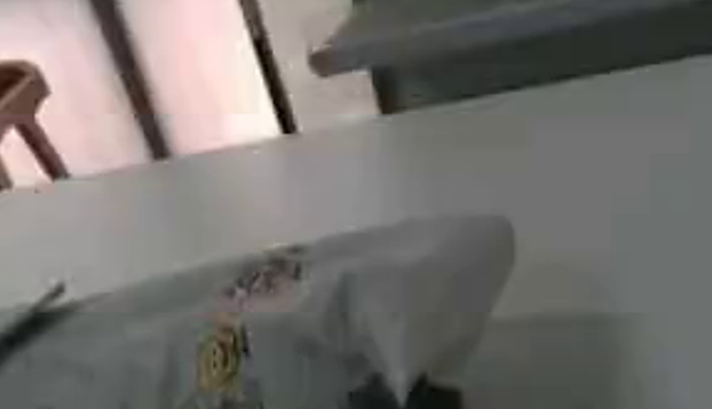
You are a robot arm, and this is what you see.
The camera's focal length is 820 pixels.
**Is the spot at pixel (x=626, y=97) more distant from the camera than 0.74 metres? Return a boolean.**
False

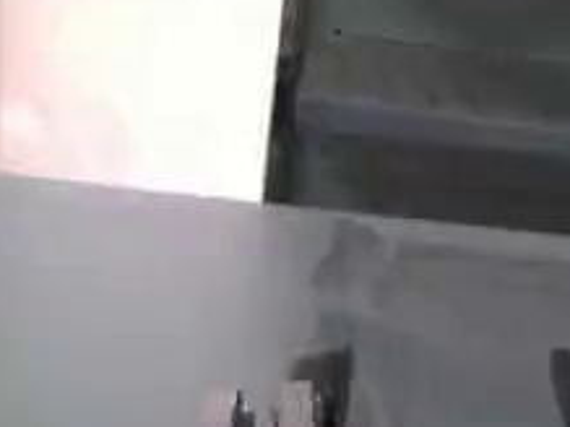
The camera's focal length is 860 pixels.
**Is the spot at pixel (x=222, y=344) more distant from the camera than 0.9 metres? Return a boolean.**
False

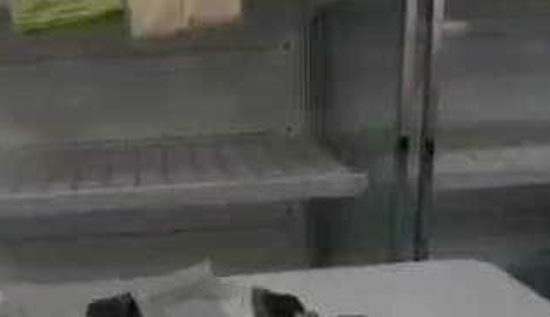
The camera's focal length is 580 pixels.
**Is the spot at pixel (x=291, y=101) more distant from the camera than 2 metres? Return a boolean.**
False

